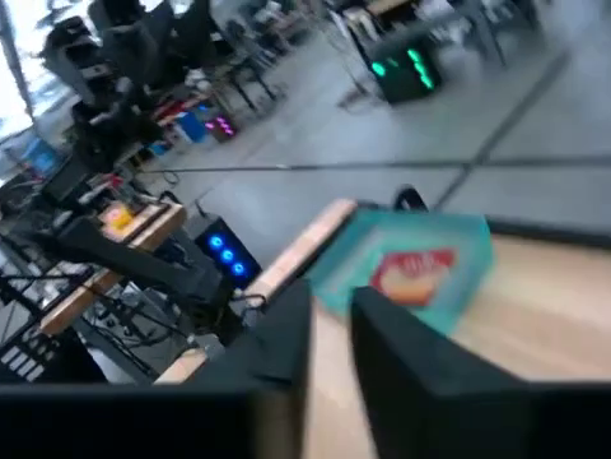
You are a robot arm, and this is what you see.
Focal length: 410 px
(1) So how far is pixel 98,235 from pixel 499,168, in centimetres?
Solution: around 210.0 centimetres
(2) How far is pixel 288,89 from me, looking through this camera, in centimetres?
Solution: around 656.0 centimetres
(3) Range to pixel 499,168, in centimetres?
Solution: around 222.8 centimetres
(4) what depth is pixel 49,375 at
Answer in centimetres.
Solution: around 177.8 centimetres
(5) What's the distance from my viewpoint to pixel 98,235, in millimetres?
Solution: around 682 millimetres
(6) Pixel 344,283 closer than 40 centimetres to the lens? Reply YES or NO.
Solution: NO
